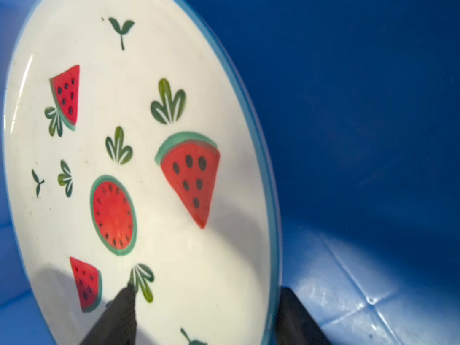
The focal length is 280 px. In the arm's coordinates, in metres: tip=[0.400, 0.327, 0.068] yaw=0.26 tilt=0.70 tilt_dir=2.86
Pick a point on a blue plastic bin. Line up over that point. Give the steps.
Blue plastic bin: at (406, 21)
Spot straight below the gripper: (225, 280)
Error right in the picture ≈ 0.049 m
Error up in the picture ≈ 0.086 m
Picture right, in the arm's axes = (cos(yaw), sin(yaw)) = (cos(0.26), sin(0.26)) = (0.966, 0.257)
Picture up, in the arm's axes = (-sin(yaw), cos(yaw)) = (-0.257, 0.966)
Move = error right × picture right + error up × picture up = 0.049 × (0.966, 0.257) + 0.086 × (-0.257, 0.966) = (0.025, 0.096) m
Target = tip + move = (0.400, 0.327) + (0.025, 0.096) = (0.425, 0.423) m
Length of the move = √(0.025² + 0.096²) = 0.099 m
Lined up already (within 0.02 m)? 0.099 ≥ 0.02, so no
